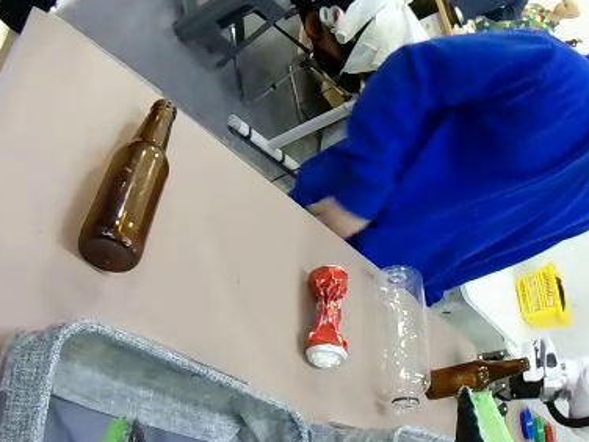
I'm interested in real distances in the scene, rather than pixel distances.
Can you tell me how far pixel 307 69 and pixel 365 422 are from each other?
9.852 ft

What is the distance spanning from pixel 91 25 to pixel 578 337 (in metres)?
3.543

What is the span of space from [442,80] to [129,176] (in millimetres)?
552

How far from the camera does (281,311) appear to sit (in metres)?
0.669

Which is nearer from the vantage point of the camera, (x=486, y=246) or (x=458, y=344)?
(x=486, y=246)

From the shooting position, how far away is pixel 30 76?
18.49 inches

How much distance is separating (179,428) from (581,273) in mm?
3919

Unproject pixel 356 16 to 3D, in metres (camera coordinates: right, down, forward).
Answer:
(0.285, -0.939, 2.488)

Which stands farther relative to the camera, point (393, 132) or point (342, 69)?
point (342, 69)

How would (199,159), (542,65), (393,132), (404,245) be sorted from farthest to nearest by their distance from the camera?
(404,245)
(393,132)
(542,65)
(199,159)

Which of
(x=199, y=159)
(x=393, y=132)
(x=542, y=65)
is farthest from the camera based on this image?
(x=393, y=132)

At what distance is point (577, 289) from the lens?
371.8 centimetres

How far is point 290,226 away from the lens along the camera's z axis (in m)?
0.753

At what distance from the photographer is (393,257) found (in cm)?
102.7

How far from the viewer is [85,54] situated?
0.537 metres

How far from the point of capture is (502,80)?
0.803 metres

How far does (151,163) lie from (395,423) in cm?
54.6

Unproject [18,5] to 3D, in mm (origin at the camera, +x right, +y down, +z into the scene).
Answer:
(-667, -540, 1213)

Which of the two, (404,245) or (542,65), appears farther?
(404,245)

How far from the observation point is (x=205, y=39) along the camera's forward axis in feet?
8.545

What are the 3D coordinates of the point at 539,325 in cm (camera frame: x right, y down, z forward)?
(127.0, 51.8, 271.9)

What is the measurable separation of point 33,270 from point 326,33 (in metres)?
2.365

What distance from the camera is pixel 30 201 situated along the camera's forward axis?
43.0 centimetres
